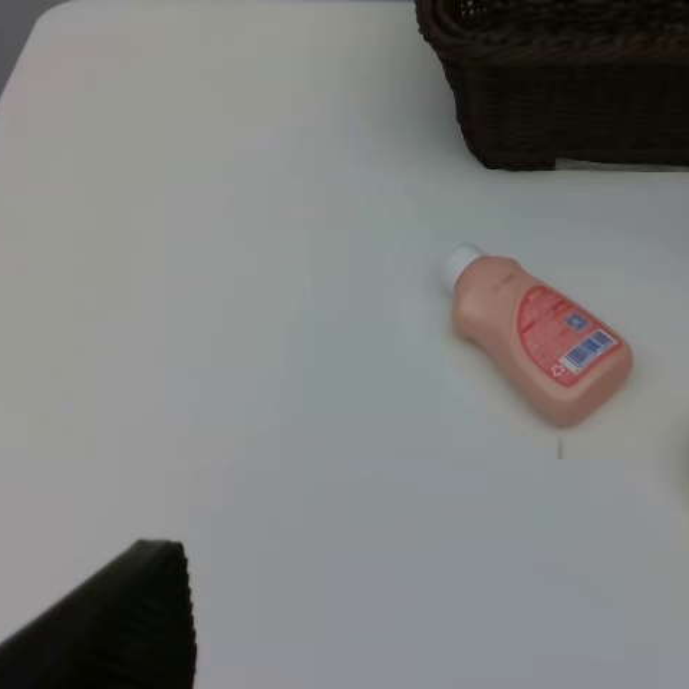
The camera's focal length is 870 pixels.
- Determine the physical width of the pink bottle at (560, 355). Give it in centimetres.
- 4.6 cm
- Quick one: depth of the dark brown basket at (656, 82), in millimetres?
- 466 mm
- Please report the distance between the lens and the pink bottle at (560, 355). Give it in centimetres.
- 40.8 cm
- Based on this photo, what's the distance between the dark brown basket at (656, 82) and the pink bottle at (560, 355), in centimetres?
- 16.5 cm
